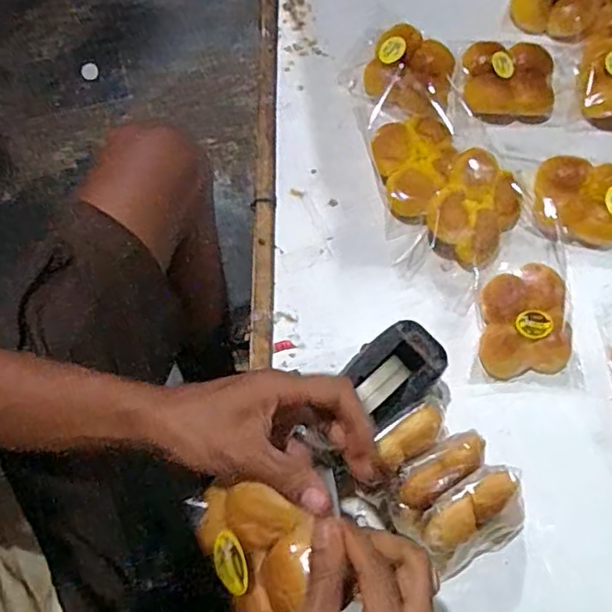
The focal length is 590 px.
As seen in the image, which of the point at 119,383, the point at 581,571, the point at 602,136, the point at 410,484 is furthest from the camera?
the point at 602,136

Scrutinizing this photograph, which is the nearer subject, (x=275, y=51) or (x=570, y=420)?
(x=570, y=420)

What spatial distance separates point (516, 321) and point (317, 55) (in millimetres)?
449

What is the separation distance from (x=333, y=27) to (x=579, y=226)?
0.429 meters

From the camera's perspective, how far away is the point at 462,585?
1.969 feet

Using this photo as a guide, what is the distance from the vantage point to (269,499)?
0.367 meters

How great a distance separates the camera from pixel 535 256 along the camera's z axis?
716 millimetres

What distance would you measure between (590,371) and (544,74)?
38.2cm

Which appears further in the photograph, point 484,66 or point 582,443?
point 484,66

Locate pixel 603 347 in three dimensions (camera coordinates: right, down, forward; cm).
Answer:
(34.6, 4.9, 68.1)

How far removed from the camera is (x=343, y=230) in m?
0.726

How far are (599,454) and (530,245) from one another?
0.252 meters

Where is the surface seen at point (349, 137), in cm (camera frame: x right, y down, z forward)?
(5.7, -22.0, 76.6)

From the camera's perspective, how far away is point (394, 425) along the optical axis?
543 mm

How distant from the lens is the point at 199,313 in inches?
25.96

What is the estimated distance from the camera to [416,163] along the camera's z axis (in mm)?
718

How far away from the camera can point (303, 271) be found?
704mm

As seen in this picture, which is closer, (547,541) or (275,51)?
(547,541)

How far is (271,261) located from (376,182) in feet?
0.555

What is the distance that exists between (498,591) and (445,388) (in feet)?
0.701

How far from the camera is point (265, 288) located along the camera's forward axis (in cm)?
68.6

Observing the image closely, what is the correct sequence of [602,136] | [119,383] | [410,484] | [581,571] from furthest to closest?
1. [602,136]
2. [581,571]
3. [410,484]
4. [119,383]

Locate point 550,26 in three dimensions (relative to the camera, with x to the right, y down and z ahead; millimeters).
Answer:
(338, -387, 811)
